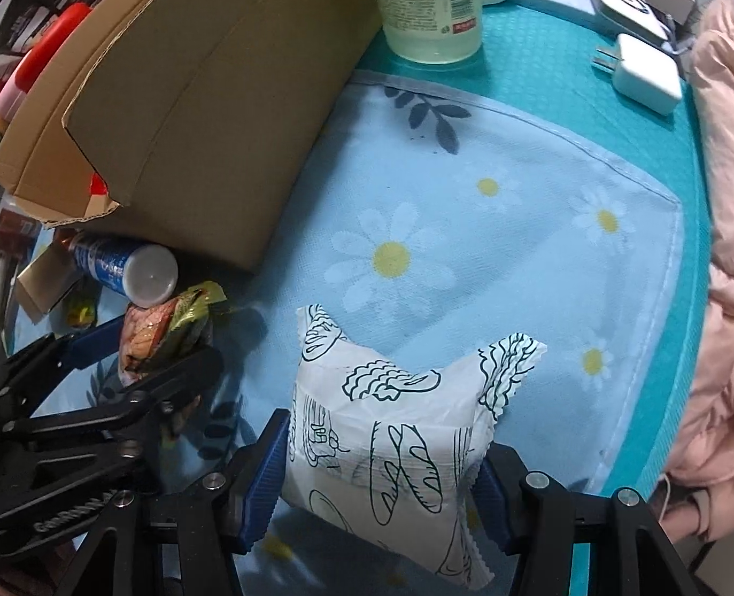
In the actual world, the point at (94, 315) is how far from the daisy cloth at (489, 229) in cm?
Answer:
26.4 cm
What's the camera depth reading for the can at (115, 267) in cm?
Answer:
11.2 cm
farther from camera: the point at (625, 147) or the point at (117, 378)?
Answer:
the point at (117, 378)
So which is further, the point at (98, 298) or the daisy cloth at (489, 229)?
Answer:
the point at (98, 298)
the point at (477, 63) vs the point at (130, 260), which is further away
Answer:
the point at (477, 63)
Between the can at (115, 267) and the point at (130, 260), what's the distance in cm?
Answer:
1.6 cm
